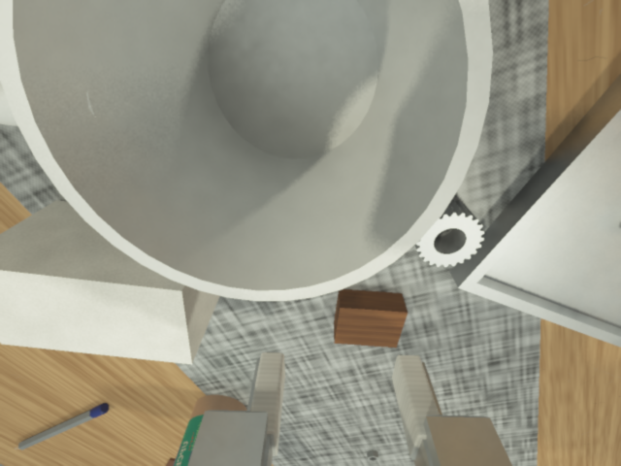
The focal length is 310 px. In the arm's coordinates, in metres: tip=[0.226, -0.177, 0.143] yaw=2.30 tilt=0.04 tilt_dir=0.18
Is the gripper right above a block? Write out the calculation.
Block: at (369, 317)
Going straight down, the gripper lands at: (334, 262)
Offset right in the picture ≈ 0.020 m
Offset up in the picture ≈ -0.026 m
Picture right, in the arm's axes = (cos(yaw), sin(yaw)) = (cos(2.30), sin(2.30)) = (-0.666, 0.746)
Picture up, in the arm's axes = (-sin(yaw), cos(yaw)) = (-0.746, -0.666)
Move = offset right × picture right + offset up × picture up = 0.020 × (-0.666, 0.746) + (-0.026) × (-0.746, -0.666) = (0.006, 0.032) m
Target = tip + move = (0.226, -0.177) + (0.006, 0.032) = (0.232, -0.145) m
Distance to move = √(0.006² + 0.032²) = 0.033 m
Lined up (within 0.02 m)? 0.033 ≥ 0.02, so no
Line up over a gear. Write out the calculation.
Gear: at (454, 239)
Going straight down, the gripper lands at: (334, 262)
Offset right in the picture ≈ 0.058 m
Offset up in the picture ≈ 0.021 m
Picture right, in the arm's axes = (cos(yaw), sin(yaw)) = (cos(2.30), sin(2.30)) = (-0.666, 0.746)
Picture up, in the arm's axes = (-sin(yaw), cos(yaw)) = (-0.746, -0.666)
Move = offset right × picture right + offset up × picture up = 0.058 × (-0.666, 0.746) + 0.021 × (-0.746, -0.666) = (-0.054, 0.029) m
Target = tip + move = (0.226, -0.177) + (-0.054, 0.029) = (0.172, -0.148) m
Distance to move = √((-0.054)² + 0.029²) = 0.061 m
Lined up before moving (within 0.02 m)? 0.061 ≥ 0.02, so no
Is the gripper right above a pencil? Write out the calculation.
Pencil: at (64, 425)
Going straight down, the gripper lands at: (334, 262)
Offset right in the picture ≈ -0.225 m
Offset up in the picture ≈ -0.181 m
Picture right, in the arm's axes = (cos(yaw), sin(yaw)) = (cos(2.30), sin(2.30)) = (-0.666, 0.746)
Picture up, in the arm's axes = (-sin(yaw), cos(yaw)) = (-0.746, -0.666)
Move = offset right × picture right + offset up × picture up = -0.225 × (-0.666, 0.746) + (-0.181) × (-0.746, -0.666) = (0.285, -0.047) m
Target = tip + move = (0.226, -0.177) + (0.285, -0.047) = (0.511, -0.224) m
Distance to move = √(0.285² + (-0.047)²) = 0.289 m
Lined up (within 0.02 m)? 0.289 ≥ 0.02, so no
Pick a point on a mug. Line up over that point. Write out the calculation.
Mug: at (251, 128)
Going straight down, the gripper lands at: (334, 262)
Offset right in the picture ≈ -0.037 m
Offset up in the picture ≈ 0.071 m
Picture right, in the arm's axes = (cos(yaw), sin(yaw)) = (cos(2.30), sin(2.30)) = (-0.666, 0.746)
Picture up, in the arm's axes = (-sin(yaw), cos(yaw)) = (-0.746, -0.666)
Move = offset right × picture right + offset up × picture up = -0.037 × (-0.666, 0.746) + 0.071 × (-0.746, -0.666) = (-0.028, -0.075) m
Target = tip + move = (0.226, -0.177) + (-0.028, -0.075) = (0.198, -0.252) m
Distance to move = √((-0.028)² + (-0.075)²) = 0.080 m
Lined up before moving (within 0.02 m)? 0.080 ≥ 0.02, so no
